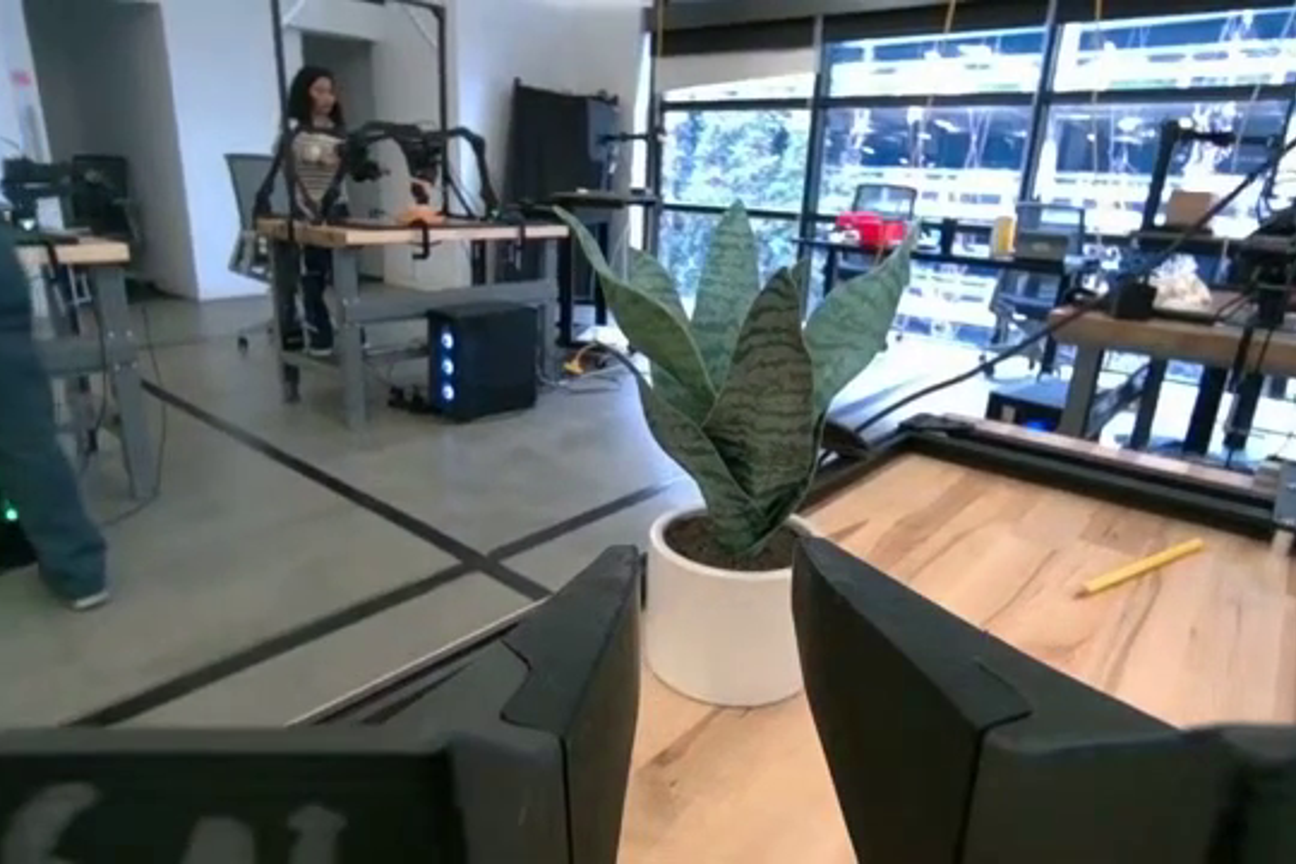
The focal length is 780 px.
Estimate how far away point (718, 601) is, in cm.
38.2
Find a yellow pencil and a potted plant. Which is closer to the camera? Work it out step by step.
Yellow pencil: pixel (1131, 572), depth ≈ 56.3 cm
Potted plant: pixel (754, 368), depth ≈ 32.4 cm
Depths: 32.4 < 56.3
Closer to the camera: potted plant
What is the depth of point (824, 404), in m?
0.374
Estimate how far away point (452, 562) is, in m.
2.333
